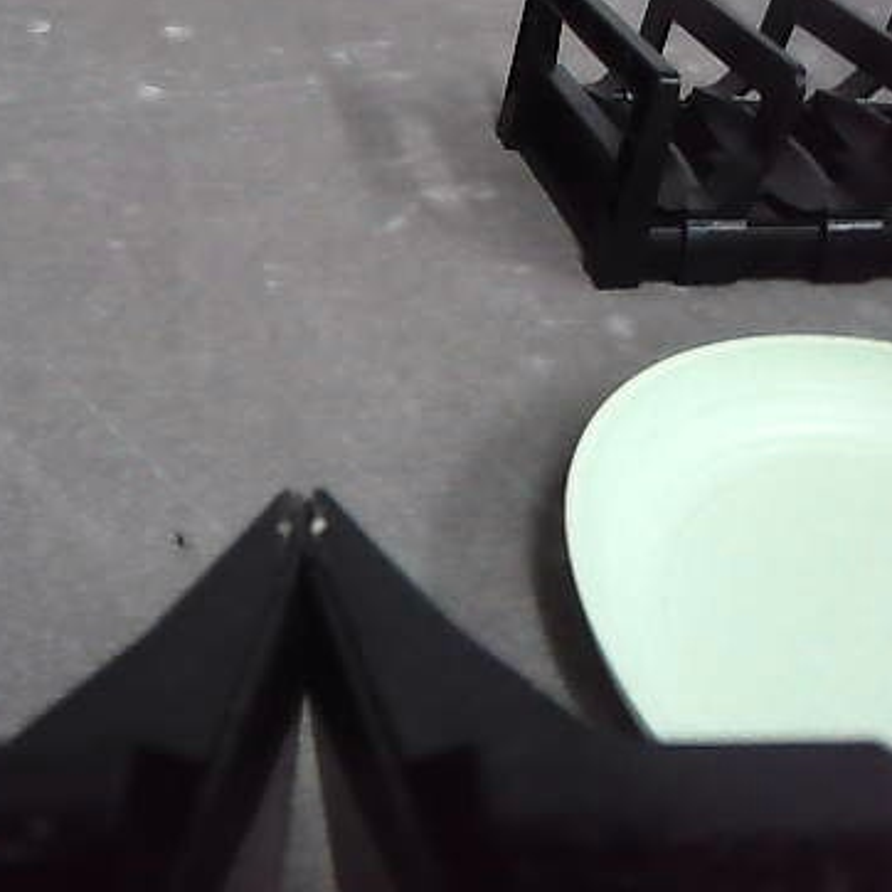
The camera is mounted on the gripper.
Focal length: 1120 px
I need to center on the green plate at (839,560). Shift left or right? Should be right.
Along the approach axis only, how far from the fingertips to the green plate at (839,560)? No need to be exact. It's 14 centimetres.
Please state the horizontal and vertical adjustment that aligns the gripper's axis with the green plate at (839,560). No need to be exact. The gripper should go 14 centimetres right and 9 centimetres down.
